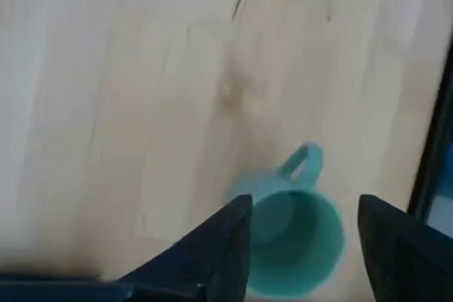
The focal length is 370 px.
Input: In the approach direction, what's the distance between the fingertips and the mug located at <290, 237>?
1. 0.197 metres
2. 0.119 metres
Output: 1
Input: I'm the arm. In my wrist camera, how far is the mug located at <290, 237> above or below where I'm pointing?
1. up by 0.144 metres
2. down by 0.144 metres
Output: 2
